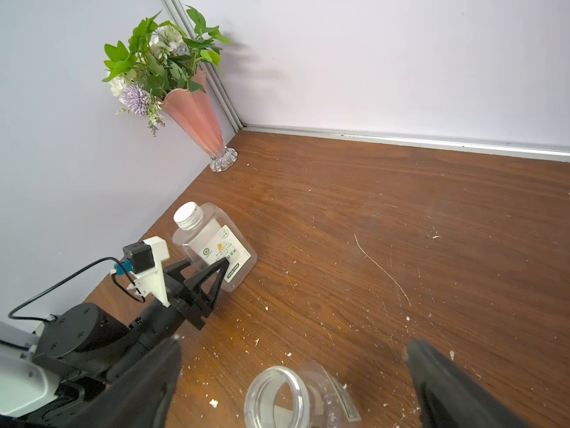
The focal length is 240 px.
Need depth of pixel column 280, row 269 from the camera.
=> I'd estimate 439 millimeters.
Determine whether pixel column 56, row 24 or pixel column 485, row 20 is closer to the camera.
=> Should be pixel column 485, row 20.
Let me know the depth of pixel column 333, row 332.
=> About 347 millimeters from the camera.
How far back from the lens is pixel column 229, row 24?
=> Close to 588 millimeters.
